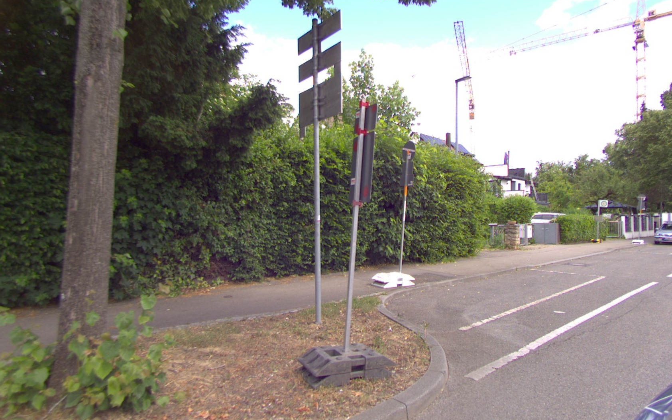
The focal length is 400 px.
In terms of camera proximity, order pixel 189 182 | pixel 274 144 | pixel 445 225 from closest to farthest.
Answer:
pixel 189 182 → pixel 274 144 → pixel 445 225

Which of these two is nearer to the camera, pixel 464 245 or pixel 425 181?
pixel 425 181

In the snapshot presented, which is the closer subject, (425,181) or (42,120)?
(42,120)

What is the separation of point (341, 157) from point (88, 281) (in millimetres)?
5610

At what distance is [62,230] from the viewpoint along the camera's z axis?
19.2ft

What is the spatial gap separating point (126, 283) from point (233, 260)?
2154 millimetres

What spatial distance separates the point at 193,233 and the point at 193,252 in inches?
21.2

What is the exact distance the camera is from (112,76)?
2.90 m

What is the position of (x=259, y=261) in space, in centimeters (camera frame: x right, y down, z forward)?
(-164, 105, 848)

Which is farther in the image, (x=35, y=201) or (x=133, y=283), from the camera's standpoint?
(x=133, y=283)

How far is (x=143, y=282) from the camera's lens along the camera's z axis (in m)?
6.87

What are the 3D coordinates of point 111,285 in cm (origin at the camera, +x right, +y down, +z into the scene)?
(-362, 116, 641)

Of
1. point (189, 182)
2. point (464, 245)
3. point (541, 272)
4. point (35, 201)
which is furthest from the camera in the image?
point (464, 245)

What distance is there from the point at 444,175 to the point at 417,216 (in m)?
1.42

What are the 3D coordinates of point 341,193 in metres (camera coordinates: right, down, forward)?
(0.13, -0.38, 9.37)

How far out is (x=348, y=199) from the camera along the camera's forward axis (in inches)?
367

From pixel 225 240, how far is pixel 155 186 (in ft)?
5.51

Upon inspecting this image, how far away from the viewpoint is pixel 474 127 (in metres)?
78.0

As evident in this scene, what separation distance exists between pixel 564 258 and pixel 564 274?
4331 millimetres

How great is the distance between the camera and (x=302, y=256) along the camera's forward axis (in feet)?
29.6

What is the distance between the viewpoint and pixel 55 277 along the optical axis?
576 cm

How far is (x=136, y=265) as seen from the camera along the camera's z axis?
662 centimetres

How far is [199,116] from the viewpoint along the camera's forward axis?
23.2 ft
